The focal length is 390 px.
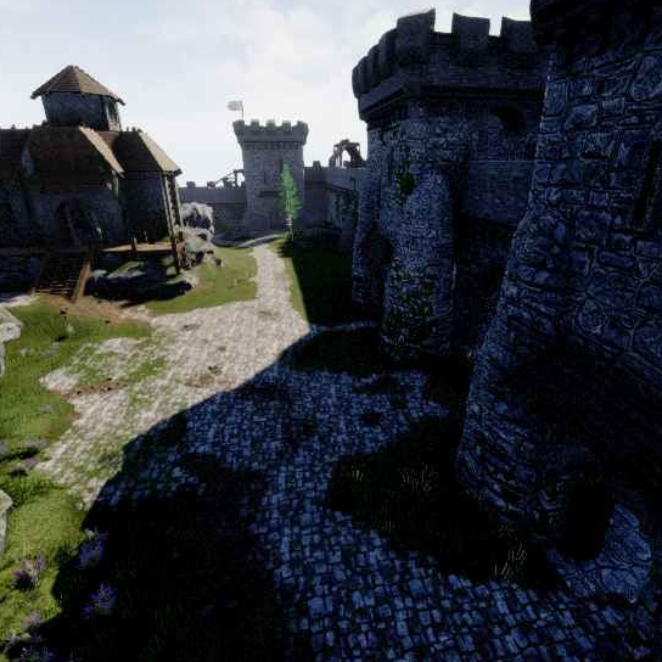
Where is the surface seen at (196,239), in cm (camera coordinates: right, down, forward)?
(-1273, -884, 3760)

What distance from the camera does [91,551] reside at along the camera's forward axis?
11.9 meters

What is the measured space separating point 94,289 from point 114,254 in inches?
158

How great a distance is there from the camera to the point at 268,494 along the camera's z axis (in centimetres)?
1404

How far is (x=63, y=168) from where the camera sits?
102ft

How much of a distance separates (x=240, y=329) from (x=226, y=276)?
1316 centimetres

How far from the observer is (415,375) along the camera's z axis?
21.4m

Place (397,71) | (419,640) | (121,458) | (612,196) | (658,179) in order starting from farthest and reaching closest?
(397,71) > (121,458) > (419,640) > (612,196) > (658,179)

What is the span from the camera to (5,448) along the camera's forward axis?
49.4ft

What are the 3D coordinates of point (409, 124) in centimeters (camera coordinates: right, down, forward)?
(405, -1058, 1934)

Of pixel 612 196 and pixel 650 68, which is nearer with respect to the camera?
pixel 650 68

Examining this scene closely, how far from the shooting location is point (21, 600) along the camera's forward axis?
34.2 ft

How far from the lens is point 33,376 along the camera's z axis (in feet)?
70.8

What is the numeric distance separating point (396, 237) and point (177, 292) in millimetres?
19088

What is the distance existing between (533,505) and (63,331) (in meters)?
27.5

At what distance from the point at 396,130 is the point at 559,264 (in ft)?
50.2

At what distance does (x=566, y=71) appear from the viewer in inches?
353

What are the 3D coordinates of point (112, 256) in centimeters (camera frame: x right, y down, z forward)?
(-1744, -608, 3207)

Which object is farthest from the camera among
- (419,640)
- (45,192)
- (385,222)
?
(45,192)

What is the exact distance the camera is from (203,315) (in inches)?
1152

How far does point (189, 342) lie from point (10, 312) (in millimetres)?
11711

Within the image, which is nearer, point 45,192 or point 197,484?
point 197,484

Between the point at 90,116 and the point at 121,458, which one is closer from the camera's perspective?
the point at 121,458
